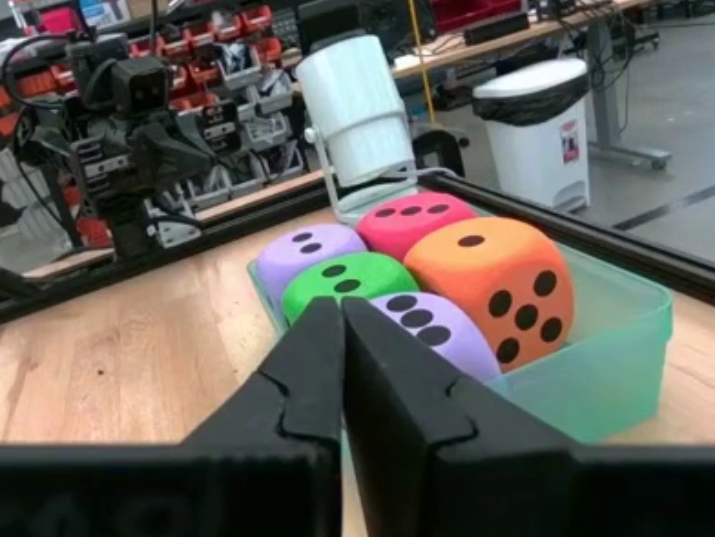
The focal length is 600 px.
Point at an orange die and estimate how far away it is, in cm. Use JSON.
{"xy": [487, 262], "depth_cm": 34.4}
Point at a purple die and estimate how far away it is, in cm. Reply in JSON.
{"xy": [424, 311], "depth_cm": 28.0}
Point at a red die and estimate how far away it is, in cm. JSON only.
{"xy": [407, 218], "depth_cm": 44.0}
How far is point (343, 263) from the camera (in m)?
0.383
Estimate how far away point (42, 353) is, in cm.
60.3
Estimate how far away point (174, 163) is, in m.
0.540
